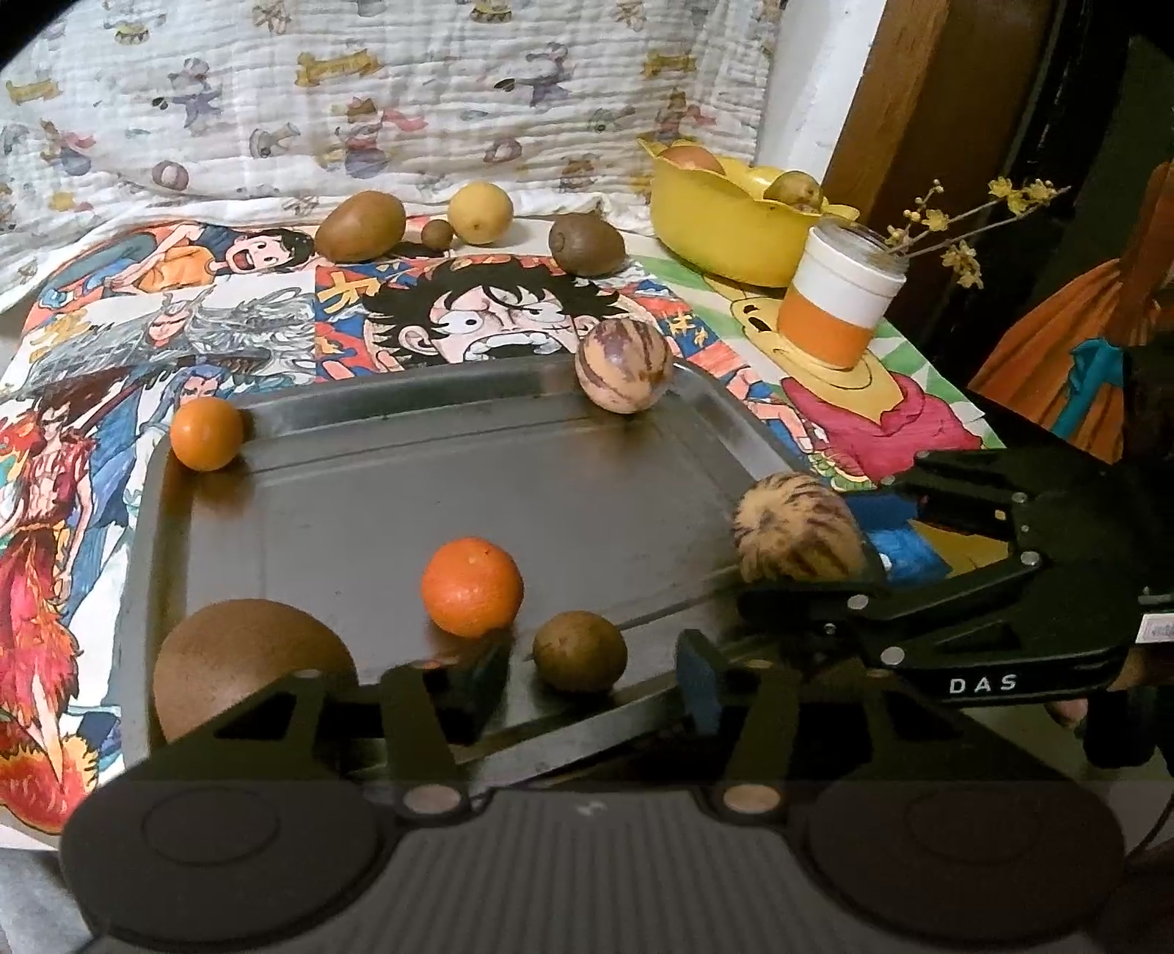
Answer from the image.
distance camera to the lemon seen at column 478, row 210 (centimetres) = 38.8
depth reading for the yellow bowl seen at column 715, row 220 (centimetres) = 40.4
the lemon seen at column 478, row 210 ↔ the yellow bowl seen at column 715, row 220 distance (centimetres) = 19.7
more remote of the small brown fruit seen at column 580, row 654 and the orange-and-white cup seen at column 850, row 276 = orange-and-white cup
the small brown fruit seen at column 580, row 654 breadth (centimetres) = 3.0
